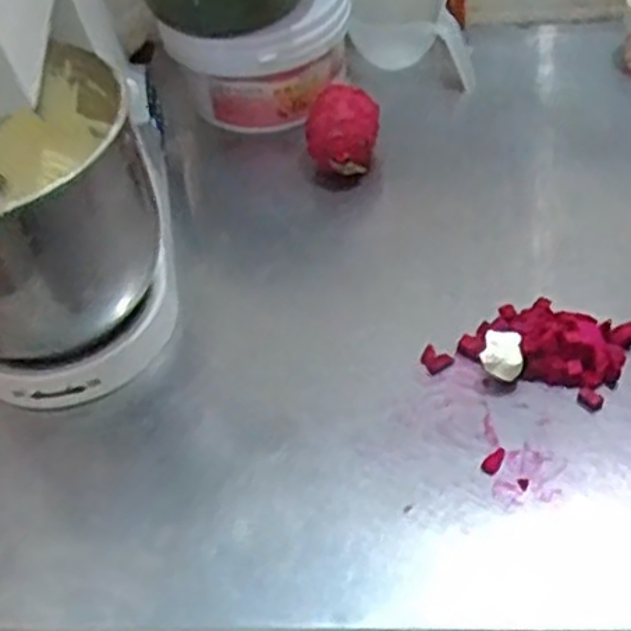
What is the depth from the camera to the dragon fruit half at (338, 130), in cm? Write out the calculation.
Opposite edges: (342, 82), (342, 177)
True size across the view ≈ 9.9 cm
Apparent size = 177 - 82 = 95 px
Focal length ≈ 870 px
Depth = focal length × true size / apparent size = 870 × 9.9 / 95 = 90.7 cm
